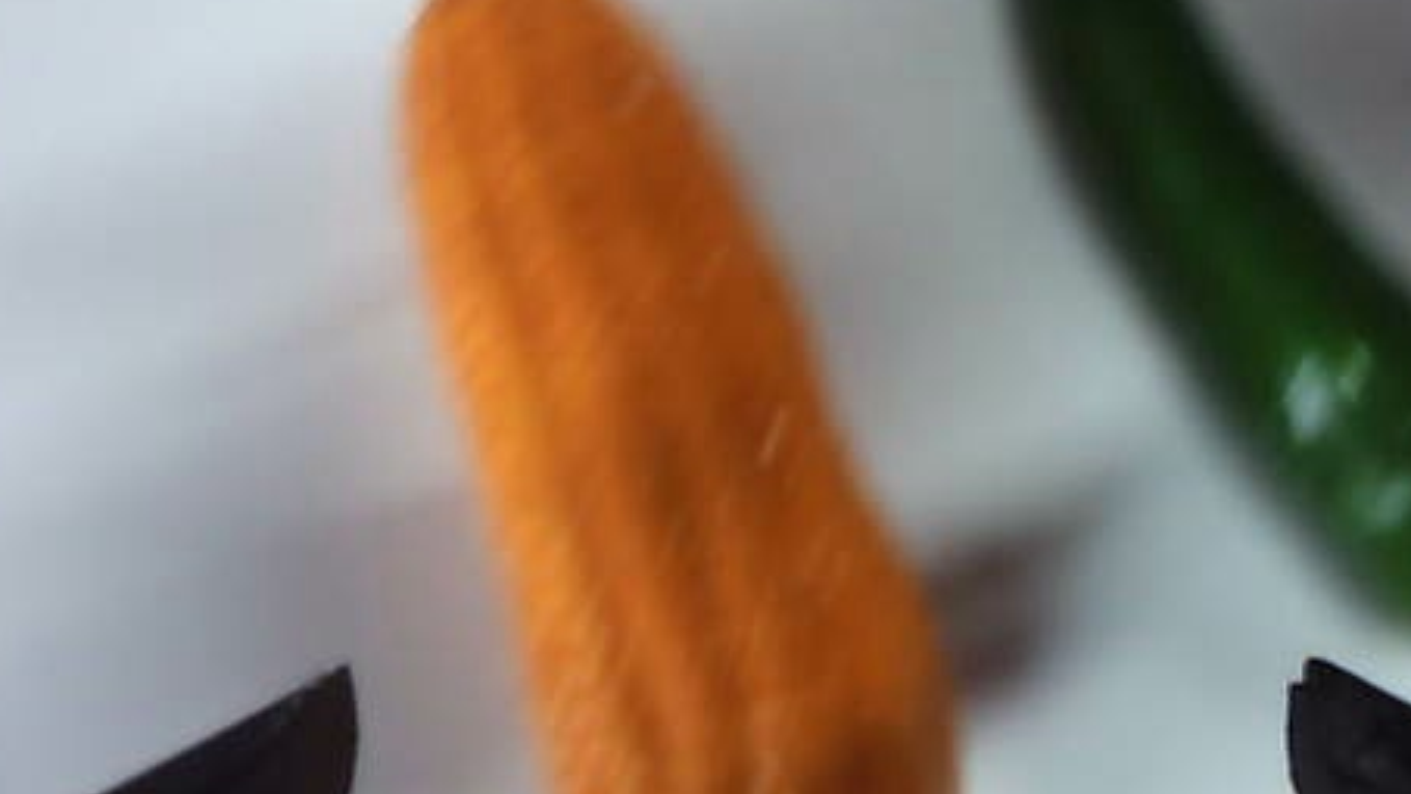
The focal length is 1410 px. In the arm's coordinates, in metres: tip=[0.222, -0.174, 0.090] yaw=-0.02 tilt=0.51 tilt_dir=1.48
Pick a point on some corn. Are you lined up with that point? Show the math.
Corn: at (680, 611)
Where the gripper would land: (820, 706)
Offset right in the picture ~ -0.015 m
Offset up in the picture ~ 0.010 m
Picture right, in the arm's axes = (cos(yaw), sin(yaw)) = (cos(-0.02), sin(-0.02)) = (1.000, -0.020)
Picture up, in the arm's axes = (-sin(yaw), cos(yaw)) = (0.020, 1.000)
Move = offset right * picture right + offset up * picture up = -0.015 * (1.000, -0.020) + 0.010 * (0.020, 1.000) = (-0.015, 0.010) m
Target = tip + move = (0.222, -0.174) + (-0.015, 0.010) = (0.207, -0.164) m
Distance to move = sqrt((-0.015)**2 + 0.010**2) = 0.018 m
Lined up (within 0.02 m)? 0.018 < 0.02, so yes
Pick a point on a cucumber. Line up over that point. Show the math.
Cucumber: at (1272, 303)
Where the gripper would land: (820, 706)
Offset right in the picture ~ 0.059 m
Offset up in the picture ~ 0.050 m
Picture right, in the arm's axes = (cos(yaw), sin(yaw)) = (cos(-0.02), sin(-0.02)) = (1.000, -0.020)
Picture up, in the arm's axes = (-sin(yaw), cos(yaw)) = (0.020, 1.000)
Move = offset right * picture right + offset up * picture up = 0.059 * (1.000, -0.020) + 0.050 * (0.020, 1.000) = (0.060, 0.049) m
Target = tip + move = (0.222, -0.174) + (0.060, 0.049) = (0.282, -0.125) m
Distance to move = sqrt(0.060**2 + 0.049**2) = 0.077 m
Lined up to begin with (within 0.02 m)? 0.077 >= 0.02, so no
